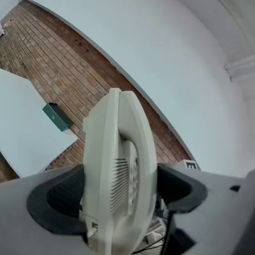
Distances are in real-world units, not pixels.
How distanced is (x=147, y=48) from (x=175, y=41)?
1.133ft

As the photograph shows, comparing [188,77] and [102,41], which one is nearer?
[102,41]

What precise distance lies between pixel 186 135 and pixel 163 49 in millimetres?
829

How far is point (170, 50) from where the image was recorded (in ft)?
2.18

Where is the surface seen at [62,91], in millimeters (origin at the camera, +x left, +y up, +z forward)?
(586, 317, 699)

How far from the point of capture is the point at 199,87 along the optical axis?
2.496ft

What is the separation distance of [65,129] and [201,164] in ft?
4.90

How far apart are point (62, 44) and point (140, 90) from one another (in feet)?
3.07

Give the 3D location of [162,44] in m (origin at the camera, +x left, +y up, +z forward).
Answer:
(-0.335, 0.740, 0.650)

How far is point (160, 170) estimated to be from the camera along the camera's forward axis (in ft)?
0.24

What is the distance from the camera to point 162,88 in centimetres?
71.3

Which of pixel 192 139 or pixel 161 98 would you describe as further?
pixel 192 139

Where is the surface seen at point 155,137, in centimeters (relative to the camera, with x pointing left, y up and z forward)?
(-27.8, -10.5, 93.3)

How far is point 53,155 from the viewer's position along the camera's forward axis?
0.43 meters

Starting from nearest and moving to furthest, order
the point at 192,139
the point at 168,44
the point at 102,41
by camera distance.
1. the point at 102,41
2. the point at 168,44
3. the point at 192,139

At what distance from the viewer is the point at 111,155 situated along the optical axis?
7.6 centimetres

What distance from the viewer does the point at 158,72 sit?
68.6cm

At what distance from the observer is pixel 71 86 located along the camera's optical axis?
2.328ft

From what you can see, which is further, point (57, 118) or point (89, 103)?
point (89, 103)

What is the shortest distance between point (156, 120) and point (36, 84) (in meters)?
1.26

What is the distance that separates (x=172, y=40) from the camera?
65.3 cm

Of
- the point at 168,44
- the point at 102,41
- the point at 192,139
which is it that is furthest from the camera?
the point at 192,139

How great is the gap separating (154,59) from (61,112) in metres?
0.91
